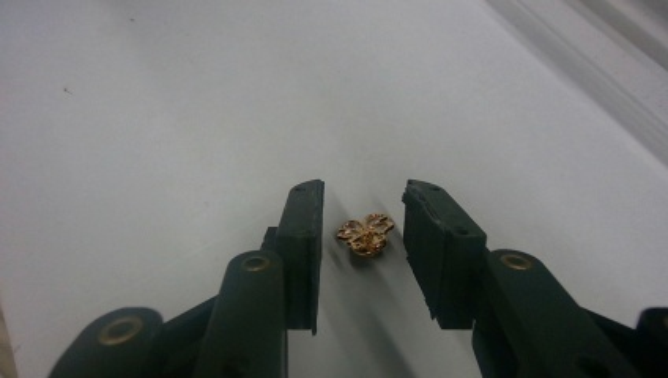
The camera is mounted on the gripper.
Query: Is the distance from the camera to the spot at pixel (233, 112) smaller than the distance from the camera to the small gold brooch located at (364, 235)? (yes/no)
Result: No
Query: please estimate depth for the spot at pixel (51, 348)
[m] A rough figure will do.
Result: Somewhere near 0.10 m.
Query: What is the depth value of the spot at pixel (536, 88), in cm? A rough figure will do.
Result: The spot at pixel (536, 88) sits about 14 cm away.
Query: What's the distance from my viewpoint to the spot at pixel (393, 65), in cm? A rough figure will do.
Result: Roughly 14 cm.
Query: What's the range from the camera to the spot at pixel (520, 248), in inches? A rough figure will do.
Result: Approximately 4 in.
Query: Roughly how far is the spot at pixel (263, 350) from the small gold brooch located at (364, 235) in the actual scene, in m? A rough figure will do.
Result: Estimated: 0.07 m.
